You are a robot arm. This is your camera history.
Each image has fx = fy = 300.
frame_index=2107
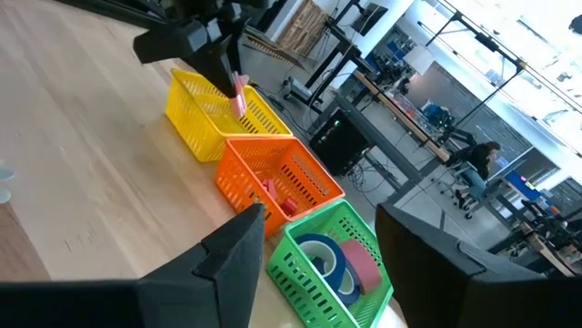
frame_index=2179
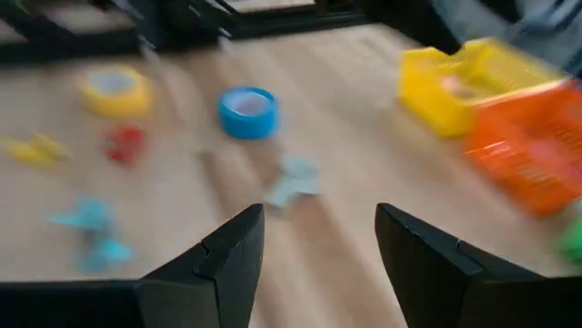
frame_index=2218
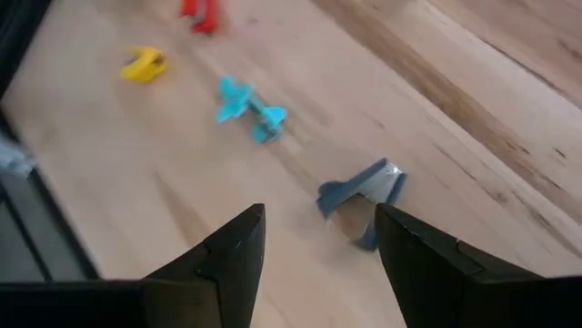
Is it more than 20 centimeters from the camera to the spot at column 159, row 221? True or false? true
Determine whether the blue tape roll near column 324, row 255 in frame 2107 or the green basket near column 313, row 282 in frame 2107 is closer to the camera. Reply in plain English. Measured from the camera, the closer of the blue tape roll near column 324, row 255 in frame 2107 and the green basket near column 313, row 282 in frame 2107 is the green basket.
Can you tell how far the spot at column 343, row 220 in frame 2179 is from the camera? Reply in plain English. The camera is separated from the spot at column 343, row 220 in frame 2179 by 25.0 centimeters.
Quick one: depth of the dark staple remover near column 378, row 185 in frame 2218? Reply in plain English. The dark staple remover near column 378, row 185 in frame 2218 has a depth from the camera of 18.3 centimeters.
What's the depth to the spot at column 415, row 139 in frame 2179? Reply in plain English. The estimated depth of the spot at column 415, row 139 in frame 2179 from the camera is 33.3 centimeters.
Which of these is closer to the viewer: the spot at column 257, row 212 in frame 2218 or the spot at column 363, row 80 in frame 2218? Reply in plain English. The spot at column 257, row 212 in frame 2218 and the spot at column 363, row 80 in frame 2218 differ in depth, and the closer of them is the spot at column 257, row 212 in frame 2218.
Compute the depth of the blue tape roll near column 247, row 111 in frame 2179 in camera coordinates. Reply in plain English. Along the camera's viewing axis, the blue tape roll near column 247, row 111 in frame 2179 is 31.5 centimeters out.
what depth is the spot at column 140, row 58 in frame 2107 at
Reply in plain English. The camera sees the spot at column 140, row 58 in frame 2107 at a depth of 24.8 centimeters.
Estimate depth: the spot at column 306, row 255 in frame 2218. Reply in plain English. The distance between the camera and the spot at column 306, row 255 in frame 2218 comes out to 21.0 centimeters.
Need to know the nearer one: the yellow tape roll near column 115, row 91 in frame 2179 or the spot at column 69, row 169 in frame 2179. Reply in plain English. Of the two, the yellow tape roll near column 115, row 91 in frame 2179 and the spot at column 69, row 169 in frame 2179, the one nearest the camera is the spot at column 69, row 169 in frame 2179.
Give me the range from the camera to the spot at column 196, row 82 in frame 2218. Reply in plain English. The range from the camera to the spot at column 196, row 82 in frame 2218 is 25.1 centimeters.
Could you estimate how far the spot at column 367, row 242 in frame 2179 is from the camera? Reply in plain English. The spot at column 367, row 242 in frame 2179 has a depth from the camera of 23.6 centimeters.
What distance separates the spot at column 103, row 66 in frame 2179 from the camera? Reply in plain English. The image puts the spot at column 103, row 66 in frame 2179 at a depth of 38.3 centimeters.
